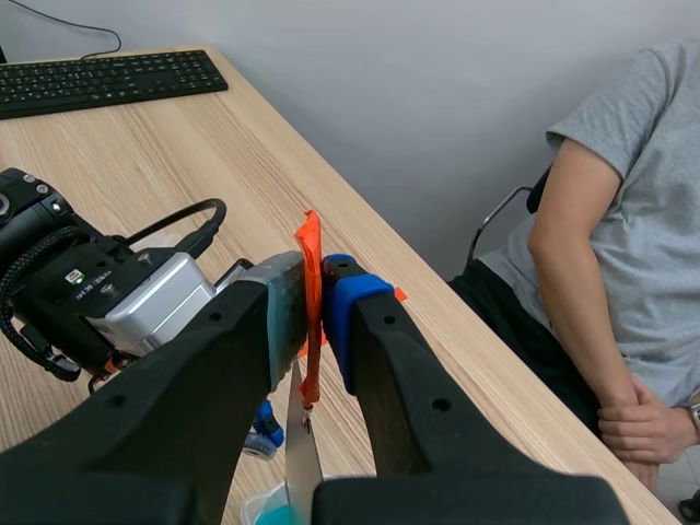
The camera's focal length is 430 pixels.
Report the depth value at the spot at pixel (629,439).
=> Approximately 605 mm.
Which has the larger distance to the camera, the spot at pixel (604,276) or the spot at pixel (432,254)?
=> the spot at pixel (432,254)
The spot at pixel (629,439) is how far from the spot at pixel (540,461)?
=> About 264 mm apart.
The spot at pixel (540,461) is it farther from camera than the spot at pixel (465,202)? Yes or no?
=> no
Estimate the distance that separates the spot at pixel (347,156) and the spot at pixel (604,276).
=> About 587 mm apart.
Pick the farther one: the spot at pixel (347,156) or the spot at pixel (381,500).
=> Farther: the spot at pixel (347,156)
